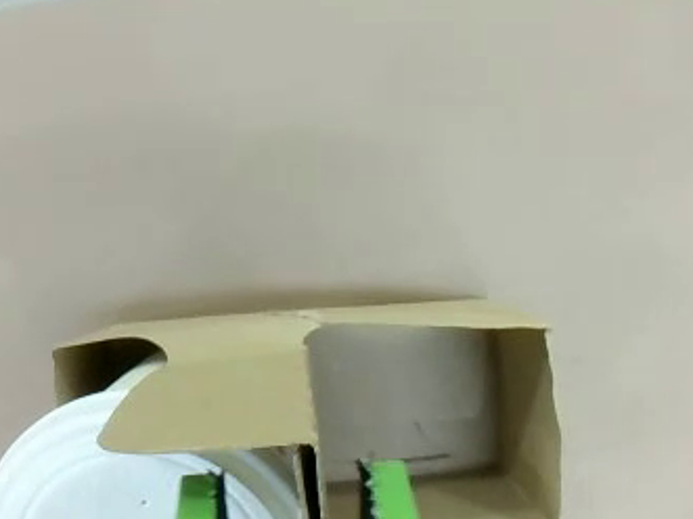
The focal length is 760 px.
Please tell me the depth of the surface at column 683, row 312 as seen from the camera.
The depth is 366 millimeters.
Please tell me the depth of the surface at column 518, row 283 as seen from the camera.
The depth is 360 millimeters.
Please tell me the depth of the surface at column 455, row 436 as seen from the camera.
The depth is 351 millimeters.
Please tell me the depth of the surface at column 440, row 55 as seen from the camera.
The depth is 358 millimeters.
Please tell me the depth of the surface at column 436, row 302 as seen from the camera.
The depth is 354 millimeters.
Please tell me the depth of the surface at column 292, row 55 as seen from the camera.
The depth is 352 millimeters.
